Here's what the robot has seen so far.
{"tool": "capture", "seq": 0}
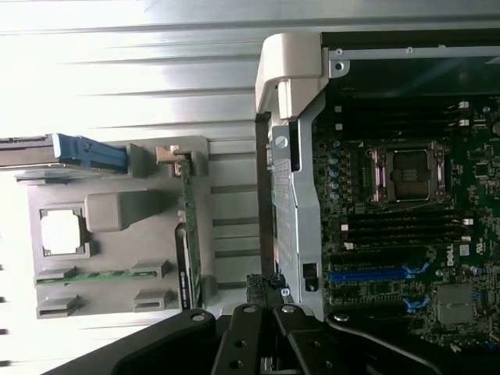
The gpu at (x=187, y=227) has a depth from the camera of 0.30 meters.
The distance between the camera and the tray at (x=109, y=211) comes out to 0.23 meters.
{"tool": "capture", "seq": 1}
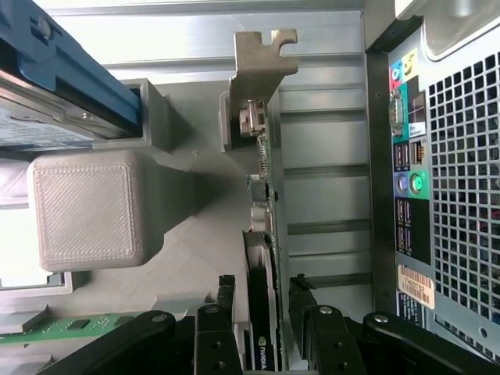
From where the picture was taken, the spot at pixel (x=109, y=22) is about 0.21 meters away.
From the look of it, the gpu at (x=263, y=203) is 0.14 meters from the camera.
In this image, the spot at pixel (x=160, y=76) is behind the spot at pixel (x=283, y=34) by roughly 0.12 meters.
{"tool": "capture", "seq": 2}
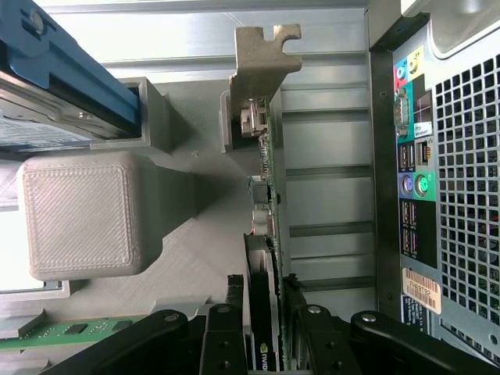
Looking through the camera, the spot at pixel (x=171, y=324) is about 0.09 meters away.
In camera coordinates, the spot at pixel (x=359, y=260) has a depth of 0.22 meters.
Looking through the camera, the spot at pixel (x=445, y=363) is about 0.07 meters away.
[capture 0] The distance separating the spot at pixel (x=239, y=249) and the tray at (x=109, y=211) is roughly 0.19 meters.
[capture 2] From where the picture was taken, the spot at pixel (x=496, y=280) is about 0.13 meters away.
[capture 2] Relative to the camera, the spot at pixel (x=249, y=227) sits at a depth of 0.21 meters.
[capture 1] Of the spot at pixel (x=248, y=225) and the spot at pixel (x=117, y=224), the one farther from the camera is the spot at pixel (x=248, y=225).
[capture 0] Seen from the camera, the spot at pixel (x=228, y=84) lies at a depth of 0.37 meters.
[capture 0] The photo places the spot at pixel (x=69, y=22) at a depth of 0.37 meters.
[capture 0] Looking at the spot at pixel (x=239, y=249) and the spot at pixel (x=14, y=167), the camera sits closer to the spot at pixel (x=14, y=167).
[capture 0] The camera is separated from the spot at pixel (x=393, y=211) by 0.36 meters.
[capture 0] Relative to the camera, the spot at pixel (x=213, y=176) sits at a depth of 0.38 meters.
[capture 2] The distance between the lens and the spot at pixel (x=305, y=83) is 0.21 meters.
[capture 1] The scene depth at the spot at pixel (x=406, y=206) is 0.19 meters.
